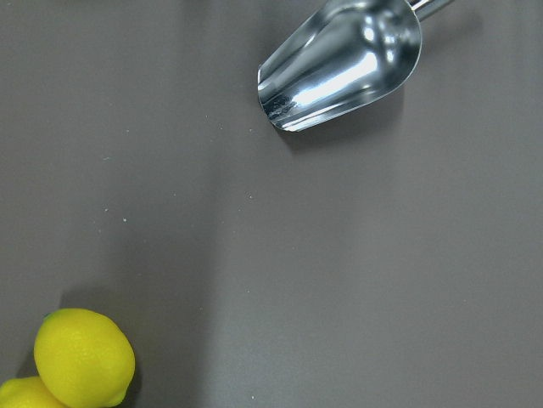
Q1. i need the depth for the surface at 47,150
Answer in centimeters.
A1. 36.7 centimeters

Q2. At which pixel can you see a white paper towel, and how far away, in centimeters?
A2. no white paper towel in this image

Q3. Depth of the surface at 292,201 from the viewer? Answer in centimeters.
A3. 36.5 centimeters

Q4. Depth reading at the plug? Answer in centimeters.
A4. not found

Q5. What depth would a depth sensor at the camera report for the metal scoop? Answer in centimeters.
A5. 34.5 centimeters

